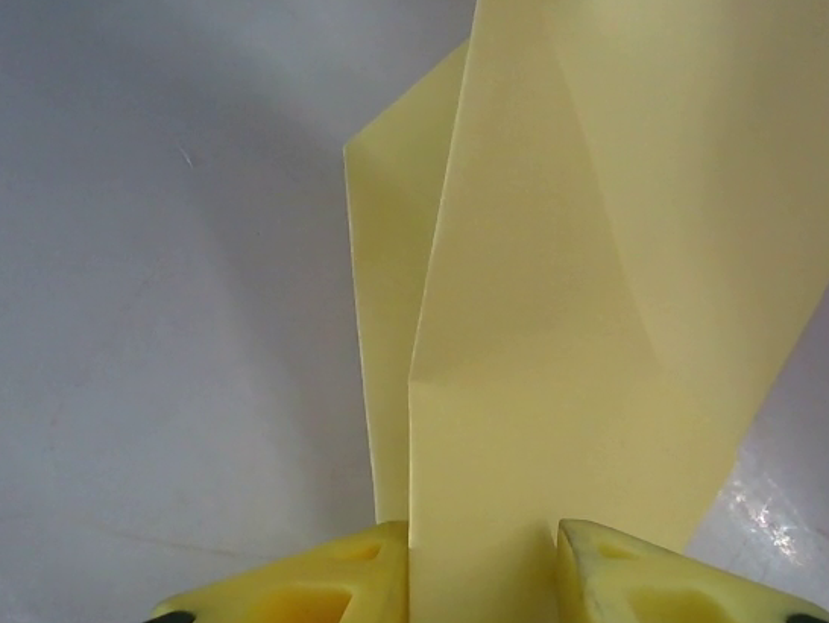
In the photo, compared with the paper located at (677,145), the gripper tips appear lower.
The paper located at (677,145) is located 10.0 cm from the end effector's fingertips.
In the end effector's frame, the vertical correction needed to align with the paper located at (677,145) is 5.1 cm up.
